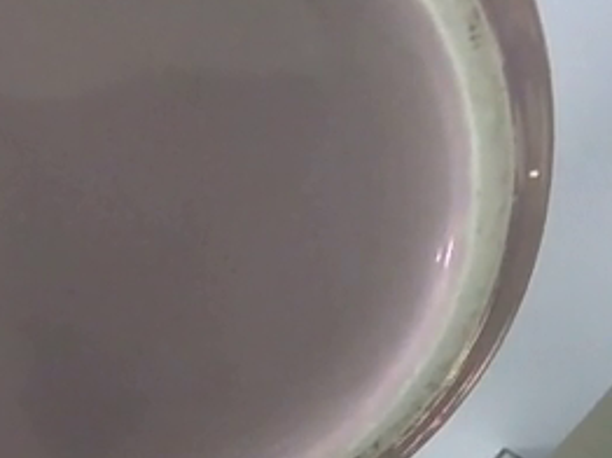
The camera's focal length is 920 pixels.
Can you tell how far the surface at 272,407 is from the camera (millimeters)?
95 millimeters
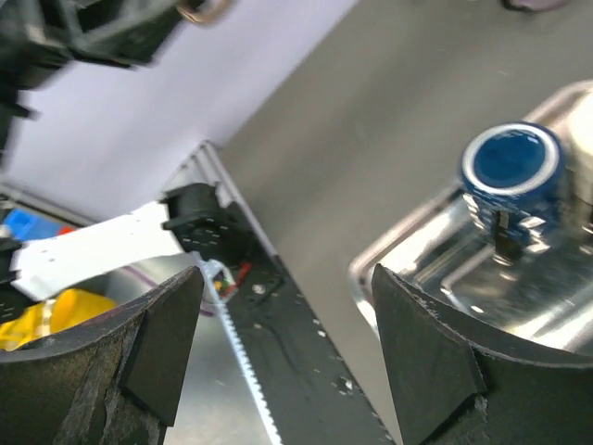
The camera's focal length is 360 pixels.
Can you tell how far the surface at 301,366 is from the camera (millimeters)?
444 millimeters
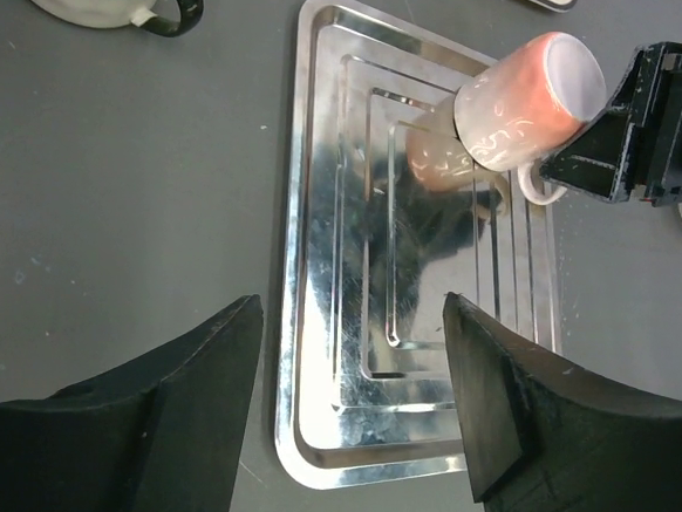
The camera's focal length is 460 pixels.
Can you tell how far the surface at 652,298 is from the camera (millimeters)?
490 millimeters
